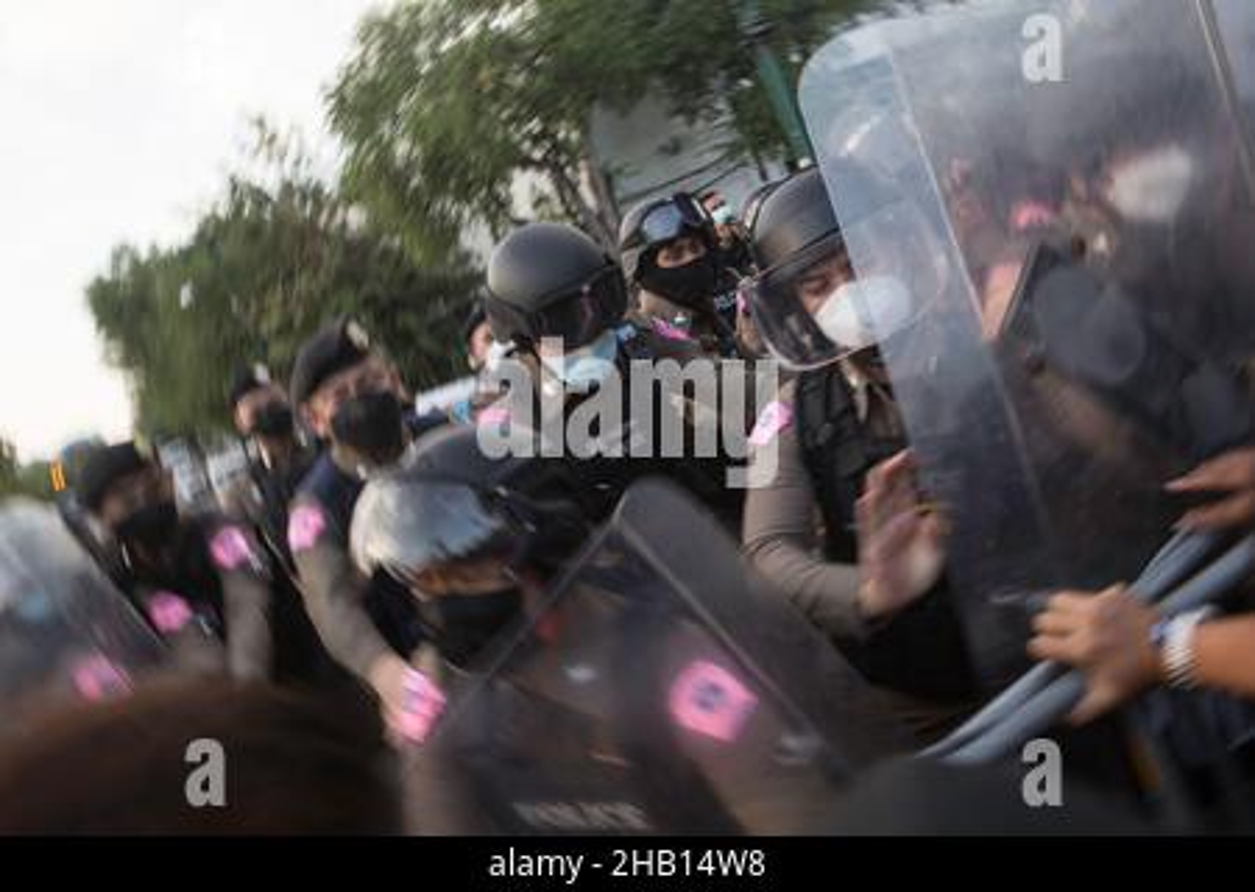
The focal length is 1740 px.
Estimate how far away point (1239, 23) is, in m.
2.521
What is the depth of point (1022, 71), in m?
2.066
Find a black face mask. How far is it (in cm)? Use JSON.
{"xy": [372, 427], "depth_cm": 365.0}
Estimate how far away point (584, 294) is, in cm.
327.5
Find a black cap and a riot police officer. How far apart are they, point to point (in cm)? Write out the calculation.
Black cap: at (327, 358), depth ≈ 393.0 cm
Riot police officer: at (846, 466), depth ≈ 263.8 cm
Offset in the image plane ≈ 103.6 cm
Depth offset = 393.0 − 263.8 = 129.2 cm
Total distance = √(offset in the image plane² + depth offset²) = √(103.6² + 129.2²) = 165.6 cm
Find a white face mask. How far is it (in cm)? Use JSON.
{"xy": [865, 313], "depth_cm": 224.7}
